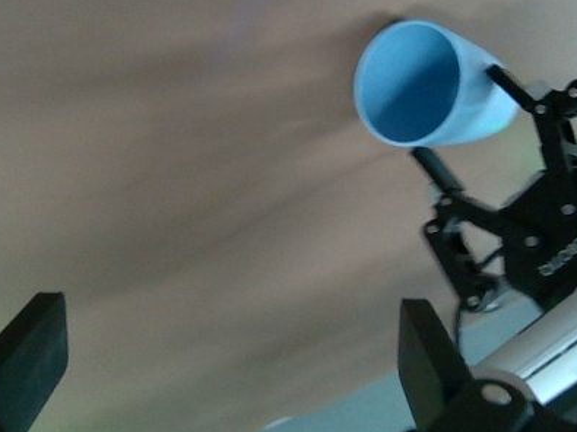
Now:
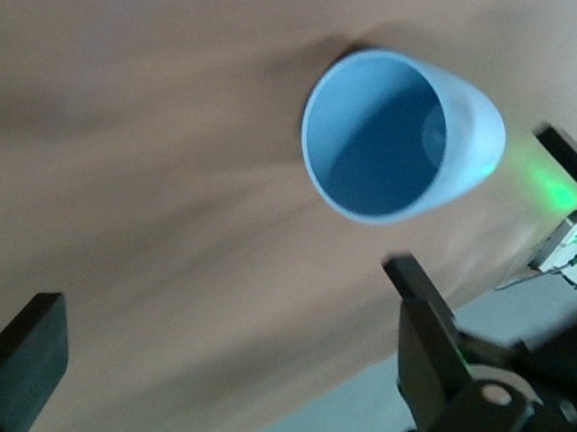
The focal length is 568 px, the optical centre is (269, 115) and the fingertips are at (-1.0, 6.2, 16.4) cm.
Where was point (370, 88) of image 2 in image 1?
[412, 48]
